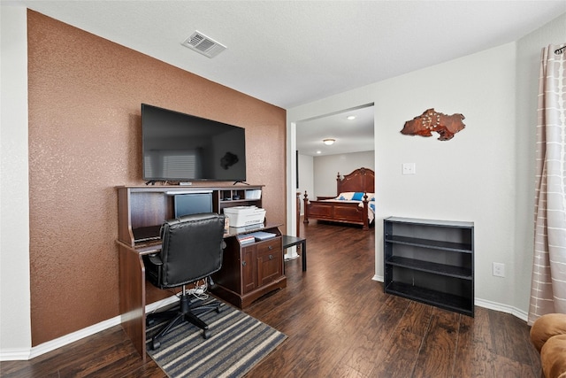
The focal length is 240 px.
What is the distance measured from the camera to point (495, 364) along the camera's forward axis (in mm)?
1480

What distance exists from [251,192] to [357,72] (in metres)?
1.75

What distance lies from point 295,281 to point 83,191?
2.25 m

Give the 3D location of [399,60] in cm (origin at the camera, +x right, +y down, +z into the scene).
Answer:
(113, -125, 229)

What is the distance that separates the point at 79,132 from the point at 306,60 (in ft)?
6.60

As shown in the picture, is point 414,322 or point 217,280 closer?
point 414,322

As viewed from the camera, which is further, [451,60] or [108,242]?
[451,60]

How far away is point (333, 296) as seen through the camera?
245cm

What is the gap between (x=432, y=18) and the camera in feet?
5.60

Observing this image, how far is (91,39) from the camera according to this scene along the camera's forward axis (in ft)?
6.13

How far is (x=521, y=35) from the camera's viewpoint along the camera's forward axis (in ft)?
6.30

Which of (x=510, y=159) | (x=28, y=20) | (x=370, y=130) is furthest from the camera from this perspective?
(x=370, y=130)

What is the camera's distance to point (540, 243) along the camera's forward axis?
5.66 ft

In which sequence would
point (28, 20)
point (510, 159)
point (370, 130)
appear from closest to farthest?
point (28, 20), point (510, 159), point (370, 130)

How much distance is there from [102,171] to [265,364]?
1.90m

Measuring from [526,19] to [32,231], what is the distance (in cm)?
383

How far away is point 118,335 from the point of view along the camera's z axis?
1846 mm

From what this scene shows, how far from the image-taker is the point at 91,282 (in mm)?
1859

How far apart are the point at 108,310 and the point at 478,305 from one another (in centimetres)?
327

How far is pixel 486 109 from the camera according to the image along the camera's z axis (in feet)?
6.98

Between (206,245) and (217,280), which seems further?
(217,280)

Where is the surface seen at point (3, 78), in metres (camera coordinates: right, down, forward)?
(-1.81, -0.72, 1.53)

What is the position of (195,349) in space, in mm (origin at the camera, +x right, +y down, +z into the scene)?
(-622, 1132, 1670)
